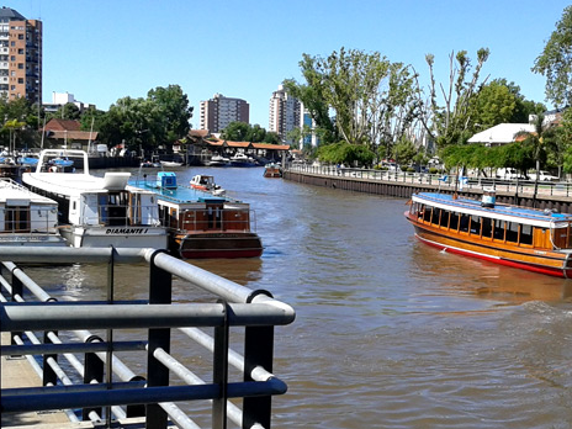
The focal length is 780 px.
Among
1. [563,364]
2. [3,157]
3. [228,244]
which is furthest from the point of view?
[3,157]

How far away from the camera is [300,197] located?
215 feet

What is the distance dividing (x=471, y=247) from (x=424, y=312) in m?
10.6

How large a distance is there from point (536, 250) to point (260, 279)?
31.0 ft

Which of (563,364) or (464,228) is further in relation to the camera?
(464,228)

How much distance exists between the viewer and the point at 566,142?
65004mm

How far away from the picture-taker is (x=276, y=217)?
46121 mm

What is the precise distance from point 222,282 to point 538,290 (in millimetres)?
21668

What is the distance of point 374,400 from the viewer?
12761 mm

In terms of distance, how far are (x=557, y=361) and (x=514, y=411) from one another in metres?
3.23

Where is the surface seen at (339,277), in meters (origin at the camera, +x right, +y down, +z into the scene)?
(1.70, 2.01, 24.55)

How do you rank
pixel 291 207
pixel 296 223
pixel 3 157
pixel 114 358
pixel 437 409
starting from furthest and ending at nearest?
pixel 3 157, pixel 291 207, pixel 296 223, pixel 437 409, pixel 114 358

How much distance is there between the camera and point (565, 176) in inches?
2887

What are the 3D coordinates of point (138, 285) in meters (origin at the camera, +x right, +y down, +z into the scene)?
(-4.13, 2.00, 22.35)

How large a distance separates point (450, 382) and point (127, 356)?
5.88 metres

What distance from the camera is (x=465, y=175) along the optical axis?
77428 mm

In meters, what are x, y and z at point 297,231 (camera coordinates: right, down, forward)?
(0.59, 0.82, 38.56)

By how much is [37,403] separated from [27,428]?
2.58 m

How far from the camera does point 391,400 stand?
41.9ft

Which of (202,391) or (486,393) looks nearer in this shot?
(202,391)

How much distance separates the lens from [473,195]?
2258 inches

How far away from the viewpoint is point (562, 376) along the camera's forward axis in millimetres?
14251
